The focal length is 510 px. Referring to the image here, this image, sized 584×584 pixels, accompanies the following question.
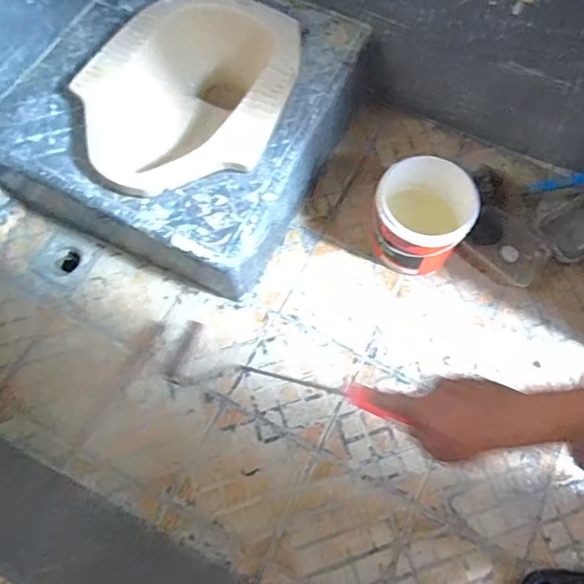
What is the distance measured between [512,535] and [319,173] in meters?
0.80

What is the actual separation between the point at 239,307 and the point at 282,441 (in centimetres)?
27.3

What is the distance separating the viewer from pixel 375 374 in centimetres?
99.0

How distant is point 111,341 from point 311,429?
16.88 inches

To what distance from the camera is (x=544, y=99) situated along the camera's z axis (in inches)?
38.06

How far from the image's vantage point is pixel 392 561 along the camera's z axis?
87.8 centimetres

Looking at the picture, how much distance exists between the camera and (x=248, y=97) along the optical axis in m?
0.91

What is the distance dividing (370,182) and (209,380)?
564mm

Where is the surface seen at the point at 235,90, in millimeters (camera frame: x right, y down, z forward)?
(-123, -437, 1079)

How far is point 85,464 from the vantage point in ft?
3.06

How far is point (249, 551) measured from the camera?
88.2cm

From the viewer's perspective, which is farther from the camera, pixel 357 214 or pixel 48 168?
pixel 357 214

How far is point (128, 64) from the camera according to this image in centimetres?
95.7

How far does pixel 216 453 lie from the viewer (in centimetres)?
94.5

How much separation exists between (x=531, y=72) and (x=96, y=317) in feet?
3.24

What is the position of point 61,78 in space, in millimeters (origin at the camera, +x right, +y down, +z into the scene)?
(-457, -426, 1001)

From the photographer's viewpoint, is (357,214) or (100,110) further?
(357,214)

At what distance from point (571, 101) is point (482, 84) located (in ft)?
0.57

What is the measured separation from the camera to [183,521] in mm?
899

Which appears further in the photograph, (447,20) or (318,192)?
(318,192)

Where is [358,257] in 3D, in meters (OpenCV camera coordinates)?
(0.142, -0.074, 1.070)
